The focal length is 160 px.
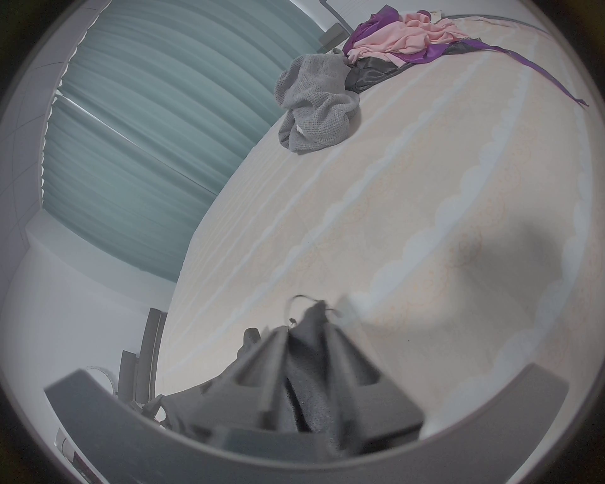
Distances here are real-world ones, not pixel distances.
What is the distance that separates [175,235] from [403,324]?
2.125 m

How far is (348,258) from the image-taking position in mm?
115

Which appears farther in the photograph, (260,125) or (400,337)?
(260,125)

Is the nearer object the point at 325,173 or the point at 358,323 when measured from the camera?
the point at 358,323

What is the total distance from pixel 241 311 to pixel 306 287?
0.341 feet

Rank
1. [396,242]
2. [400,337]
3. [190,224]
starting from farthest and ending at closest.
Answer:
[190,224] > [396,242] > [400,337]

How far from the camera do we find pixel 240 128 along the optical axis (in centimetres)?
111.4

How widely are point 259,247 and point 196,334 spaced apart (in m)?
0.238

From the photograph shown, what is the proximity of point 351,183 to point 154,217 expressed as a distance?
79.97 inches

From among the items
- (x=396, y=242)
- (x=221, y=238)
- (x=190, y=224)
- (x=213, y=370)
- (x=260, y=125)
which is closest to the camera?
(x=396, y=242)

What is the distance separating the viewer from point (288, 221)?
7.70 inches

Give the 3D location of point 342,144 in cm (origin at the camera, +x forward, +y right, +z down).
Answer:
(19.0, 5.3, -12.5)

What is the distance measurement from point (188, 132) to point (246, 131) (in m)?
0.482

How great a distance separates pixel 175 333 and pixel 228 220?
1.377ft

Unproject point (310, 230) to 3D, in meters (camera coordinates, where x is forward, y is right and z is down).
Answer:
(0.159, 0.009, -0.011)

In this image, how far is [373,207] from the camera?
0.119 m

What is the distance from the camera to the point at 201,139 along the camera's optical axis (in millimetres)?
1071

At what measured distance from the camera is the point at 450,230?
0.072 m

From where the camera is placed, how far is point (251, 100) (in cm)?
99.9

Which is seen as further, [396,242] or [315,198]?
[315,198]

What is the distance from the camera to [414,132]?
4.56 inches

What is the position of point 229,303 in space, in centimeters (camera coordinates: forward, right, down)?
(21.3, -10.4, 8.9)

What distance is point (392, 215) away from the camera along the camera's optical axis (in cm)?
10.4
